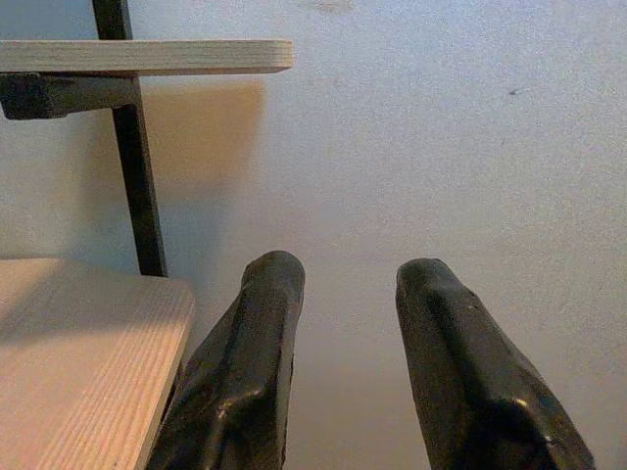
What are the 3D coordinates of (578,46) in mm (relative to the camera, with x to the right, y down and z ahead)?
(246, -177, 374)

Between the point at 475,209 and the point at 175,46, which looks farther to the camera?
the point at 475,209

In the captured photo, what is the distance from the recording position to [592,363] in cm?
54.3

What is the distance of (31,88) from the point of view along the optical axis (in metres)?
0.17

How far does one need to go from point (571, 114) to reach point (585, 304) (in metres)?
0.25

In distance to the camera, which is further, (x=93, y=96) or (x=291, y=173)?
(x=291, y=173)

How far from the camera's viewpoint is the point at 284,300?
0.07 m

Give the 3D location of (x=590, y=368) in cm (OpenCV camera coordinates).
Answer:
(37.5, 18.4, 54.6)

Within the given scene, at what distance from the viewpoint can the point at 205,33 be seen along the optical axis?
34.1cm

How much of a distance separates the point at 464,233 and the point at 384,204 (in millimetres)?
102

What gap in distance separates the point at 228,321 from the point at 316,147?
1.128 feet

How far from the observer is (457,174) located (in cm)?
42.1

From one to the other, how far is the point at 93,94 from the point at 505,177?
38.5cm

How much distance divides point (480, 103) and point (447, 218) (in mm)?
123

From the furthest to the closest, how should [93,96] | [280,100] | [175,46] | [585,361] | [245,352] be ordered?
[585,361]
[280,100]
[93,96]
[175,46]
[245,352]

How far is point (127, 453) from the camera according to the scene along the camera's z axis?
0.20 m

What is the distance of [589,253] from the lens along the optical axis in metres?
0.47

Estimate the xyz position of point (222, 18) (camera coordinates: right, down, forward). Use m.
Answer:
(-0.080, -0.184, 0.338)

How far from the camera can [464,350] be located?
6.4 cm

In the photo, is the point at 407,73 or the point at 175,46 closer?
the point at 175,46

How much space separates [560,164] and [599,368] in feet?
1.03

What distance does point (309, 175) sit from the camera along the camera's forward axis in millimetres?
408

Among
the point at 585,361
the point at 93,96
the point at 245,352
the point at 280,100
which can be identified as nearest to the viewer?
the point at 245,352
